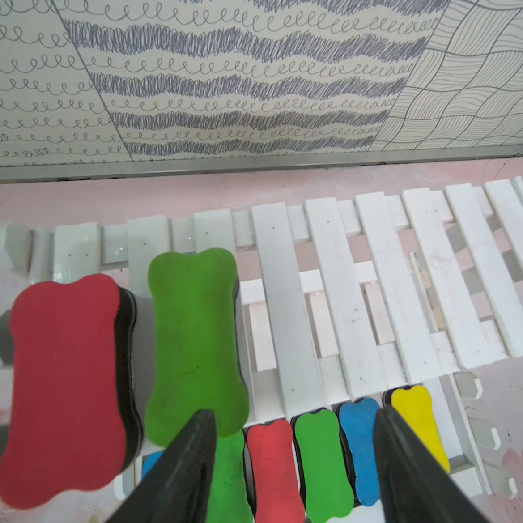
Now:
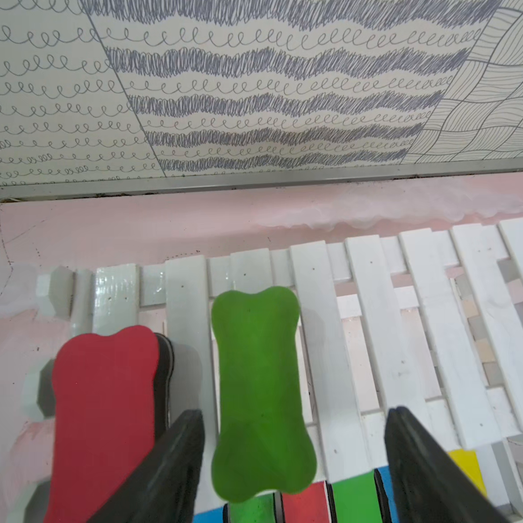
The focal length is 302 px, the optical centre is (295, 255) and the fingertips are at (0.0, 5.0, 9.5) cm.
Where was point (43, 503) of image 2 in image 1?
[3, 444]
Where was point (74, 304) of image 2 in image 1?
[33, 261]
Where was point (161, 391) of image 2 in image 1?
[123, 338]
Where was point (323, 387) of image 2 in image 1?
[282, 335]
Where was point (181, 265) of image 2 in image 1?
[143, 223]
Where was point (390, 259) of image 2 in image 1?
[346, 219]
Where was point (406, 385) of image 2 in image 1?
[359, 330]
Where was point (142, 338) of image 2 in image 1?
[103, 285]
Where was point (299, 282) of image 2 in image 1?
[260, 240]
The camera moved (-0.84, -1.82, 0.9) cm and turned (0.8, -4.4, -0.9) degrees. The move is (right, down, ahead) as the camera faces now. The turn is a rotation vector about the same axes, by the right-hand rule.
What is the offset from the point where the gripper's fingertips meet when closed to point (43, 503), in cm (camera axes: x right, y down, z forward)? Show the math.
Same point in image 1: (3, 444)
Lens distortion: small
Without the rotation = (3, 444) rotated by (-0.8, 4.4, 0.9) degrees = (40, 433)
Disparity in y = 433 - 503 = -70 px
Pixels from centre = 433 - 255 = 178 px
Depth = (focal length × move down - pixels from centre × move ahead) / disparity = (302 × (-1.82) - 178 × 0.9) / (-70) = (-549.64 - 160.2) / (-70) = -709.84 / (-70) = 10.1 cm
Right of the camera ≈ -8.4 cm
Down from the camera ≈ 7.8 cm
From the fingertips = (right, down, depth) - fingertips = (-8.4, 7.8, 10.1) - (0.0, 5.0, 9.5) = (-8.4, 2.8, 0.6) cm
If I closed now, would that point be between the fingertips? no
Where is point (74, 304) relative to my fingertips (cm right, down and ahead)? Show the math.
Same point in image 1: (33, 261)
Lens distortion: small
Without the rotation = (33, 261) rotated by (-0.8, 4.4, 0.9) degrees = (71, 261)
Disparity in y = 261 - 304 = -43 px
Pixels from centre = 261 - 255 = 6 px
Depth = (focal length × move down - pixels from centre × move ahead) / disparity = (302 × (-1.82) - 6 × 0.9) / (-43) = (-549.64 - 5.4) / (-43) = -555.04 / (-43) = 12.9 cm
Right of the camera = (x - centre x) × depth / focal length = (74 - 295) × 12.9 / 302 = -9.4 cm
Down from the camera = (y - centre y) × depth / focal length = (304 - 255) × 12.9 / 302 = 2.1 cm
From the fingertips = (right, down, depth) - fingertips = (-9.4, 2.1, 12.9) - (0.0, 5.0, 9.5) = (-9.4, -2.9, 3.4) cm
If I closed now, would that point be between the fingertips? no
